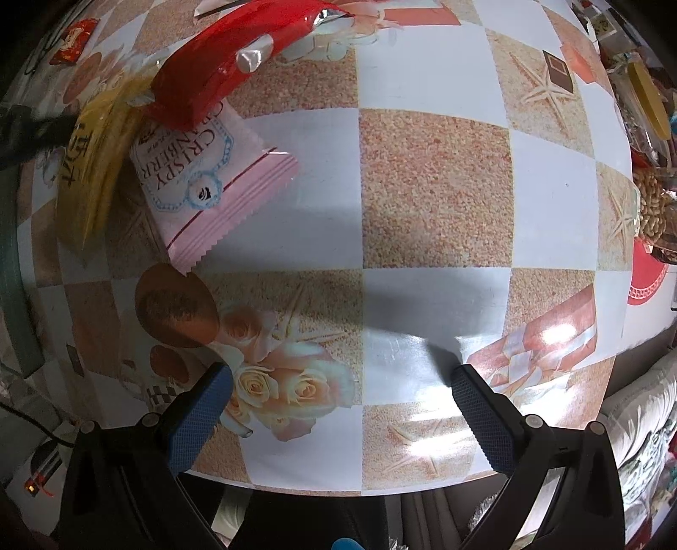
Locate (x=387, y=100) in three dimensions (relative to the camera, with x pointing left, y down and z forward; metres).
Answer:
(-0.019, -0.074, 0.082)

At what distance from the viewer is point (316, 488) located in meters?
0.141

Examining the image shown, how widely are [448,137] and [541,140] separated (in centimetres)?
5.4

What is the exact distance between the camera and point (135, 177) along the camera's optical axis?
0.293ft

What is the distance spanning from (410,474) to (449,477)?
0.035m

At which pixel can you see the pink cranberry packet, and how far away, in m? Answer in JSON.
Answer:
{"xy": [203, 182], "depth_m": 0.087}

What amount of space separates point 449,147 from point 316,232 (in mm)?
64

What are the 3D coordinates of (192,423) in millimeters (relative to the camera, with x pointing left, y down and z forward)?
(50, 46, 70)

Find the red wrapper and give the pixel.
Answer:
(220, 72)

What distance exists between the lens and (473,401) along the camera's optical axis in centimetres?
8.7

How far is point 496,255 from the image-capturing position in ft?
0.323

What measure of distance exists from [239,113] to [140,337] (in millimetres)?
124

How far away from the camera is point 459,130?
8.5 centimetres

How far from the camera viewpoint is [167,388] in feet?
0.395

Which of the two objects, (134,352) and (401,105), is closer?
(401,105)

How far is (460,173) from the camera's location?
0.295 ft

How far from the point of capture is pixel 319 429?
0.123m
